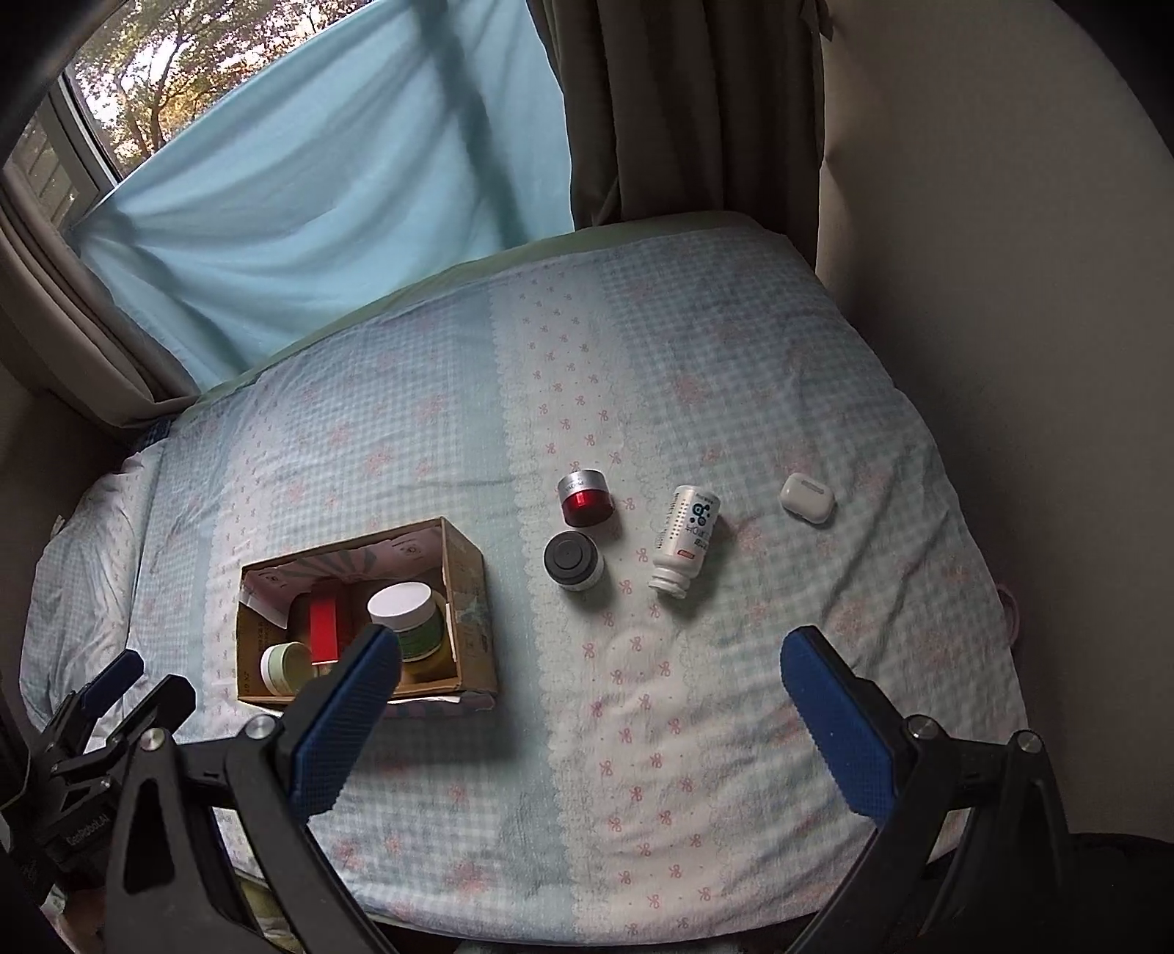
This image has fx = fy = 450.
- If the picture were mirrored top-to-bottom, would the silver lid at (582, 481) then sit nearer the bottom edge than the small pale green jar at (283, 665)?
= yes
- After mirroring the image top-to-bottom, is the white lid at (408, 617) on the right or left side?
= left
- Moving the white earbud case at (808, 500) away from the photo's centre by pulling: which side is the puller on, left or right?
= right
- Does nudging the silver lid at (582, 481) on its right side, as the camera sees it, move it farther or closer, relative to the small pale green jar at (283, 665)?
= closer
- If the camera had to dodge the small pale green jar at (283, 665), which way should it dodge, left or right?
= right
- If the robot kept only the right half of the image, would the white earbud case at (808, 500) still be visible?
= yes
